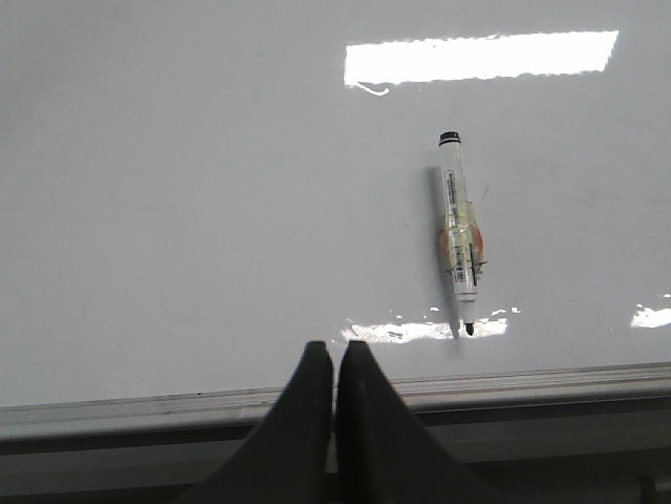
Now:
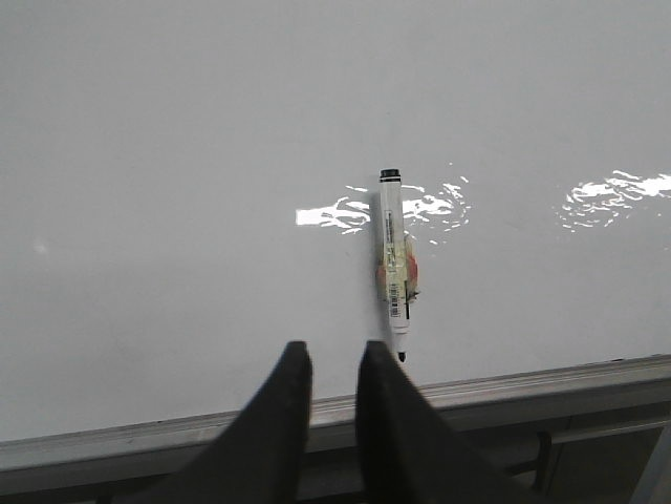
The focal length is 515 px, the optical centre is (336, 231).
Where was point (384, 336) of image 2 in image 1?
[448, 313]
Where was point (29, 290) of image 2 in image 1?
[83, 246]
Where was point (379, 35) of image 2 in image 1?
[433, 26]
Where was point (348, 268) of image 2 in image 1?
[407, 239]
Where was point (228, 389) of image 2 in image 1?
[275, 361]
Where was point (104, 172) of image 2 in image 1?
[168, 140]
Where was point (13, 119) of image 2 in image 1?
[91, 92]
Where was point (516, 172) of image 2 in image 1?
[582, 150]
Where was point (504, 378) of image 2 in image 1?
[591, 370]
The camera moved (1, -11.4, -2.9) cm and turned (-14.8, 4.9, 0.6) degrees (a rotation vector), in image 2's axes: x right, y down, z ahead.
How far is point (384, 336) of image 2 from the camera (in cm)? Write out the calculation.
Match in image 1: (448, 313)
Lens distortion: small
Corrected for the turn = (448, 313) rotated by (14.8, -4.9, -0.6) degrees = (402, 178)
Parallax in y = 178 - 336 = -158 px
Pixels from centre = 178 - 231 = -53 px
Depth = (focal length · move down - pixels from centre · move ahead) / parallax = (515 · (-11.4) - (-53) · (-2.9)) / (-158) = (-5871 - 153.7) / (-158) = -6024.7 / (-158) = 38.1 cm
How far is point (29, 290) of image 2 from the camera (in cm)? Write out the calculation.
Match in image 1: (83, 246)
Lens distortion: small
Corrected for the turn = (83, 246) rotated by (14.8, -4.9, -0.6) degrees = (17, 111)
Parallax in y = 111 - 290 = -179 px
Pixels from centre = 111 - 231 = -120 px
Depth = (focal length · move down - pixels from centre · move ahead) / parallax = (515 · (-11.4) - (-120) · (-2.9)) / (-179) = (-5871 - 348) / (-179) = -6219 / (-179) = 34.7 cm
